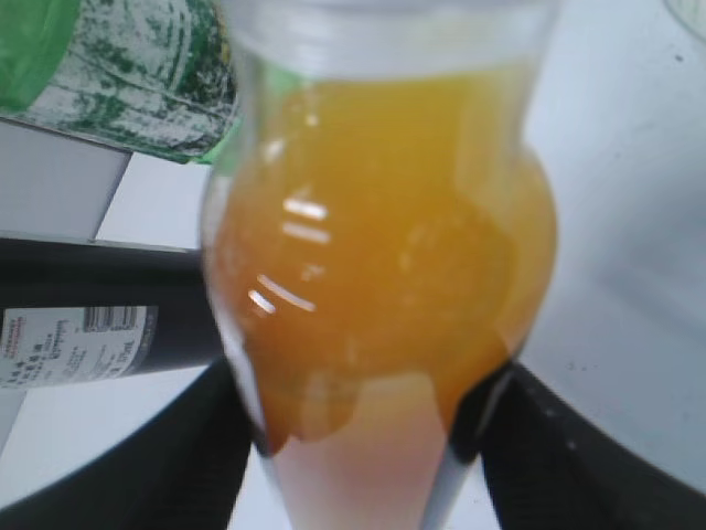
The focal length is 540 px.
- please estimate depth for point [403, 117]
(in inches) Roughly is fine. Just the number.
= 10
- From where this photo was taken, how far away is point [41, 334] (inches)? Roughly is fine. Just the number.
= 8
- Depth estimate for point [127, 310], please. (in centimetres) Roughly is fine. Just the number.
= 22
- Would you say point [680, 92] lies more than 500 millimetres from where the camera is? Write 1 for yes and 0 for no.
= 0
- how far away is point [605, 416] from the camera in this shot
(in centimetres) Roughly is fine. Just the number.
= 19
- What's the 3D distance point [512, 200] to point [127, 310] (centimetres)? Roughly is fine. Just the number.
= 16
